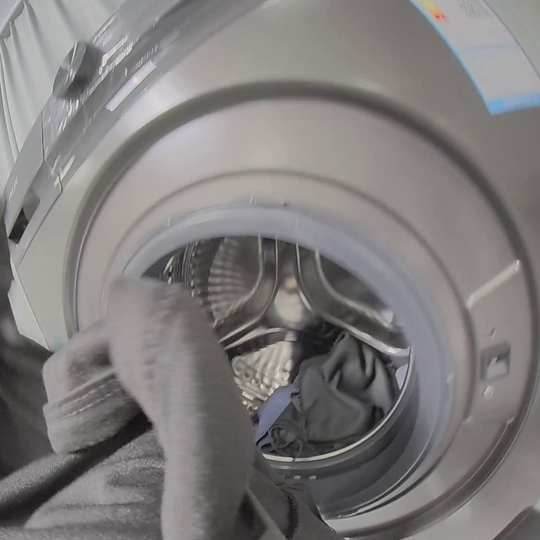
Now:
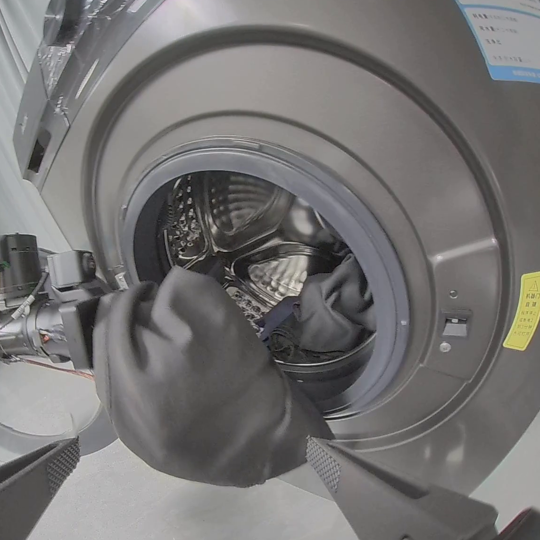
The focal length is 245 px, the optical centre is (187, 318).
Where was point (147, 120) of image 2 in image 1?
[147, 186]
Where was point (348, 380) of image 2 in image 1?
[376, 464]
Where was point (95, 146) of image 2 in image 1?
[85, 216]
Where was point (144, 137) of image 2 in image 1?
[141, 204]
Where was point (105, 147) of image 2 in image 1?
[95, 218]
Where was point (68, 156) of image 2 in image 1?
[54, 227]
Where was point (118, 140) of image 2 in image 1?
[111, 210]
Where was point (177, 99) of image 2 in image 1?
[183, 161]
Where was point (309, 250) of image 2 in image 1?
[294, 336]
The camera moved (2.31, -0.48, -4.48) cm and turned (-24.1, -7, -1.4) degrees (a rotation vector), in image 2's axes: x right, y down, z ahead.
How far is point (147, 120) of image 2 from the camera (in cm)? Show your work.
Match in image 1: (147, 186)
Lens distortion: too large to triangulate
Depth by eye ≈ 16.5 cm
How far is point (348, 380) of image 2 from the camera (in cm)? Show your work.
Match in image 1: (376, 464)
Lens distortion: too large to triangulate
Depth by eye ≈ 23.2 cm
